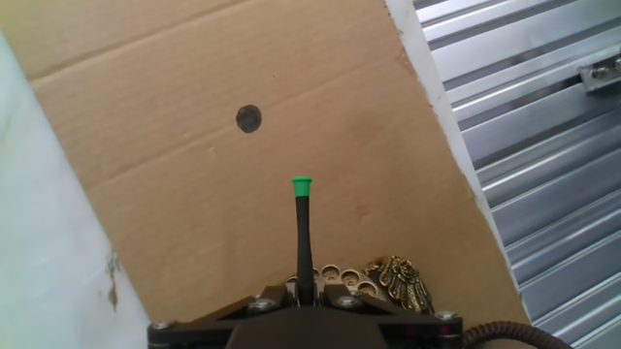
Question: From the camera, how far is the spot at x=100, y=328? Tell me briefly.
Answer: Depth: 32.8 centimetres.

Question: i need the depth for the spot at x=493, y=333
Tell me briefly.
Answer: That's 37.5 centimetres.

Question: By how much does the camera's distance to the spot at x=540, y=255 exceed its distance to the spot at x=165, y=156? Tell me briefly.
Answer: Estimated 9.0 centimetres.

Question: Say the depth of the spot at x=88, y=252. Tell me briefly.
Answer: The camera is 32.8 centimetres from the spot at x=88, y=252.

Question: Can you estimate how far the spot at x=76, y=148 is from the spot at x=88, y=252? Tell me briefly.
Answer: That's roughly 7.7 centimetres.

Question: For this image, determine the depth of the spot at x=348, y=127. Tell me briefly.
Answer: The depth is 37.8 centimetres.

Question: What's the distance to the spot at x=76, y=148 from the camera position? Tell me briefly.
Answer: Depth: 32.5 centimetres.

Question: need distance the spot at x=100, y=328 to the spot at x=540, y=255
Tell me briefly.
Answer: It's about 39.5 centimetres.

